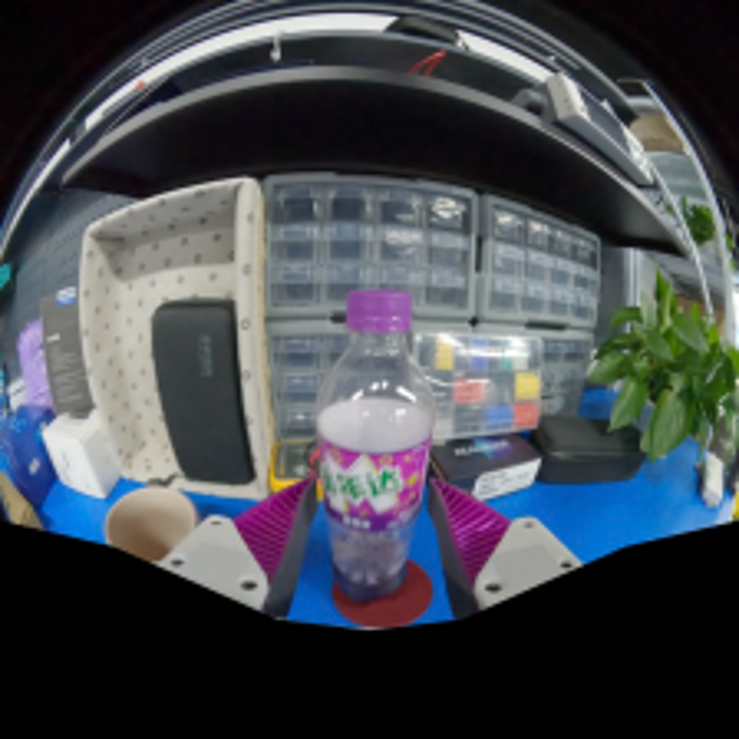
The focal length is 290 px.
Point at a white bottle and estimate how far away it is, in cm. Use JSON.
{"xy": [374, 410], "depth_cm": 11.9}
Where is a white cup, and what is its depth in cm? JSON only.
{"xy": [153, 529], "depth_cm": 17.3}
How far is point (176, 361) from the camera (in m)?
0.240
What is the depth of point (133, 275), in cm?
26.8
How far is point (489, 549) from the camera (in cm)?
8.0
